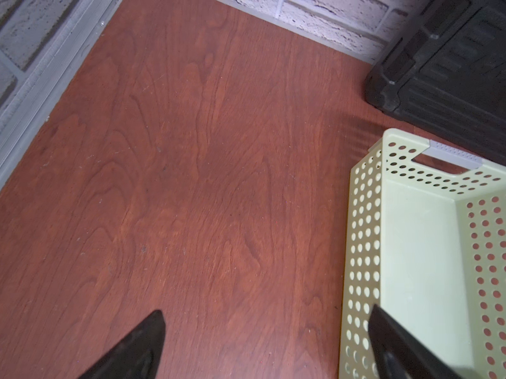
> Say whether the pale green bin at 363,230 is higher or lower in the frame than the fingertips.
Higher.
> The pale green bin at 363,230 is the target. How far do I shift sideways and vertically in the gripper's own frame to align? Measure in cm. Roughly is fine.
11 centimeters to the right, 7 centimeters down.
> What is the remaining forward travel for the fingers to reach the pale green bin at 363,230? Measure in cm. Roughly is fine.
15 centimeters.
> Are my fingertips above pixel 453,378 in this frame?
Yes.
